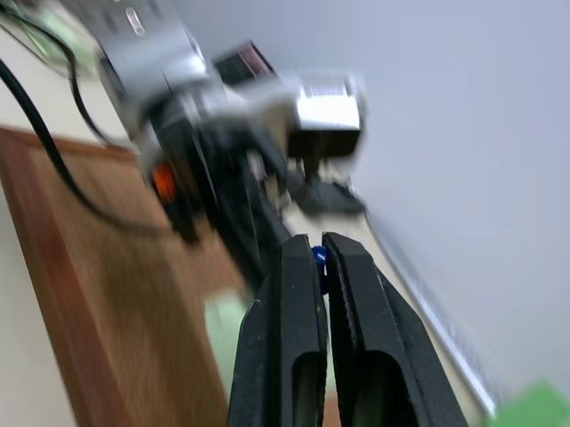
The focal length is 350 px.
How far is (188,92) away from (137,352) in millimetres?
149

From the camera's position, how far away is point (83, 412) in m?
0.167

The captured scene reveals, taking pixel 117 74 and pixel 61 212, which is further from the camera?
pixel 61 212

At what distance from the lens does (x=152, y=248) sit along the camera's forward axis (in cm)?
26.8

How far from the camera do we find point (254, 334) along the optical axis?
6.6 cm

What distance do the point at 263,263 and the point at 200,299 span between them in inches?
5.47

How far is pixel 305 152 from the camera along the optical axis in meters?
0.175

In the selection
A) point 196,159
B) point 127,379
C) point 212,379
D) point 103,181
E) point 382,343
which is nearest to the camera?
point 382,343

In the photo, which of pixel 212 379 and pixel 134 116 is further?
pixel 212 379

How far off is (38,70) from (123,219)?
22.8cm

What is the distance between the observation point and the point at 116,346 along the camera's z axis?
0.642 ft

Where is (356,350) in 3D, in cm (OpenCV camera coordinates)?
(1.4, 2.4, 6.2)

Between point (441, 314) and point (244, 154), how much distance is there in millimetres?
507

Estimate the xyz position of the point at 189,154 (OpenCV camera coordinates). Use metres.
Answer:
(-0.040, -0.026, 0.154)

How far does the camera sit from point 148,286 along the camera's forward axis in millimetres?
241

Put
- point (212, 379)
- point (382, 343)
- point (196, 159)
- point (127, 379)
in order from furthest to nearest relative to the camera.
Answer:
point (212, 379), point (127, 379), point (196, 159), point (382, 343)

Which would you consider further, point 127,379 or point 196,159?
point 127,379

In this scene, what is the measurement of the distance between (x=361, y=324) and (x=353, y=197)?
1.949 ft

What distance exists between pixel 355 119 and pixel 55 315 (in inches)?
7.40

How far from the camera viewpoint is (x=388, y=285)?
0.076 meters

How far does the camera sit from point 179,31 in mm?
175

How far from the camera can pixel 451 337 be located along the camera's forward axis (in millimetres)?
528

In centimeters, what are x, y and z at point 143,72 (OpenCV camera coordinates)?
(-6.7, -6.9, 16.9)
